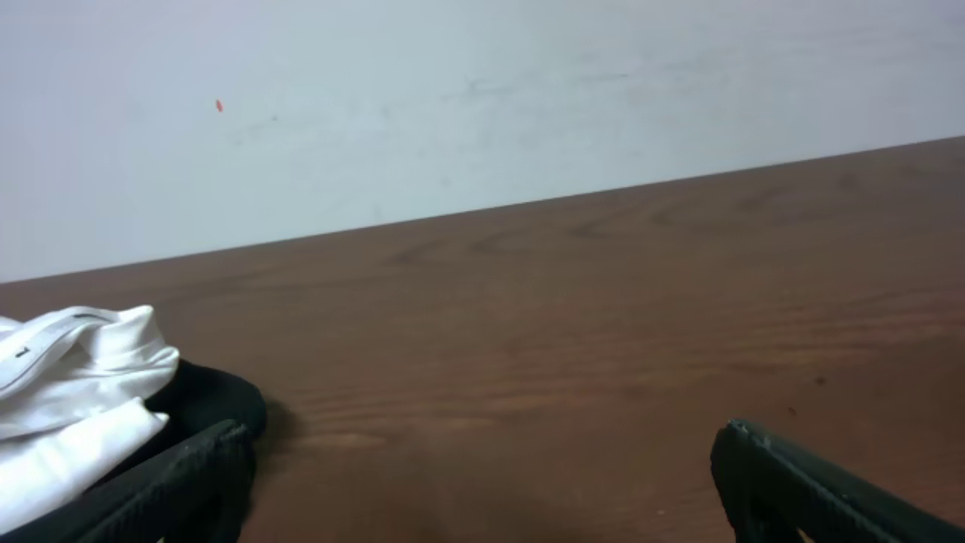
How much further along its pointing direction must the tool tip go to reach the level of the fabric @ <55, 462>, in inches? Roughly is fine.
About 2 in.
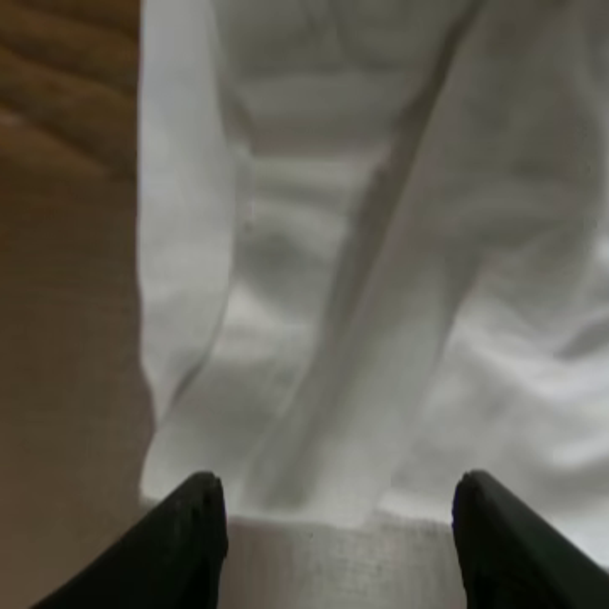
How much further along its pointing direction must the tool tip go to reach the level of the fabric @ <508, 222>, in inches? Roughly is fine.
About 2 in.
